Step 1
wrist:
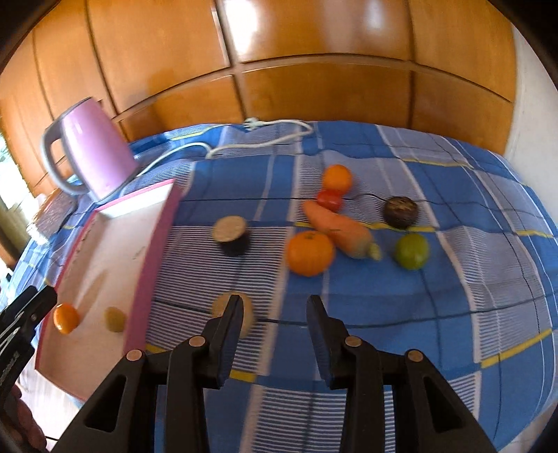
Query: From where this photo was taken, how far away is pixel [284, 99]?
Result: 39.6 cm.
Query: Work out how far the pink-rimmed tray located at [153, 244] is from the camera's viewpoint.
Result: 20.1 cm.
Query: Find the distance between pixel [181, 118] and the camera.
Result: 44.2 cm.
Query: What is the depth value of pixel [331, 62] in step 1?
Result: 31.3 cm.
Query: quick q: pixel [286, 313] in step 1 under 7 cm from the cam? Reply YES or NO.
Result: NO.
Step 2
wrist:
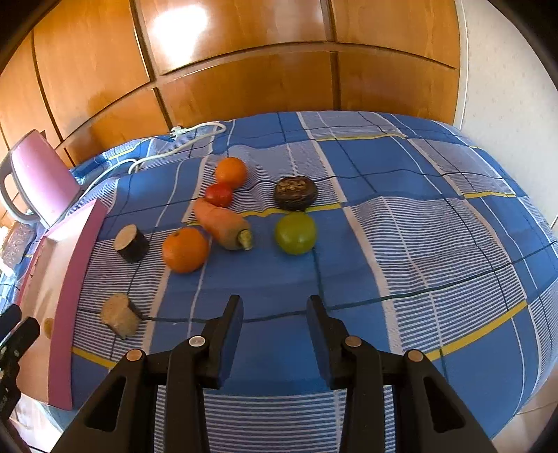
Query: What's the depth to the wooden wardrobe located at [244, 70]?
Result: 33.5 cm.
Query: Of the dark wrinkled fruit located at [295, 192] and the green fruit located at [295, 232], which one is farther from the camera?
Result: The dark wrinkled fruit.
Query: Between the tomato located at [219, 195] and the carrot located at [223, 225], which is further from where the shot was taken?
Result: The tomato.
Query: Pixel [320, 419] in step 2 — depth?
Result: 8.8 cm.
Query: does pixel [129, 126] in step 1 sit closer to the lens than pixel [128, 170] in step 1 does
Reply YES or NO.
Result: NO.
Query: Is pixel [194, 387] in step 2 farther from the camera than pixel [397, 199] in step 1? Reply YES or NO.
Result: NO.
